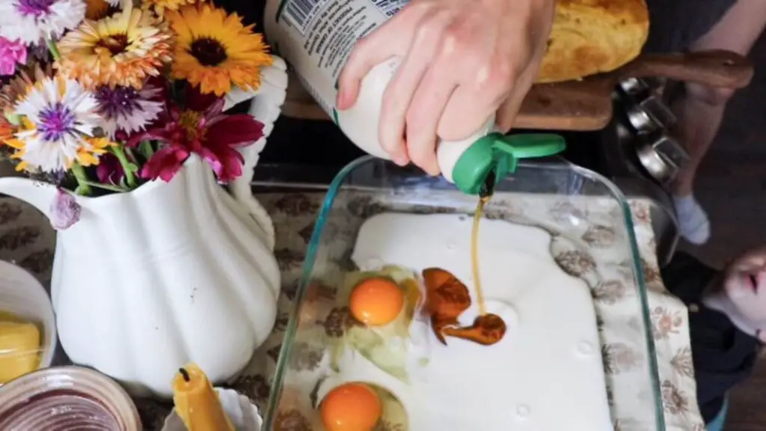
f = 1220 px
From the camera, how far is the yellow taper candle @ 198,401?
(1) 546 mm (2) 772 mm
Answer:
2
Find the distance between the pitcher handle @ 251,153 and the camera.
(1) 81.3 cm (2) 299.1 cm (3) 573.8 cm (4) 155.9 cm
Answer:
1
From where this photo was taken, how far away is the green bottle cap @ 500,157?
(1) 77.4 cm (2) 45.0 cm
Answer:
1
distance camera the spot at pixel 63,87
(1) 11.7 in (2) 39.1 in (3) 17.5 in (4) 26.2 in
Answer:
4
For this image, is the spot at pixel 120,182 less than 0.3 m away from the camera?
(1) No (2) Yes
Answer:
1
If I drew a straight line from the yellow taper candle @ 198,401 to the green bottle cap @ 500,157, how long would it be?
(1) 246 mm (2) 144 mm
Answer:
1
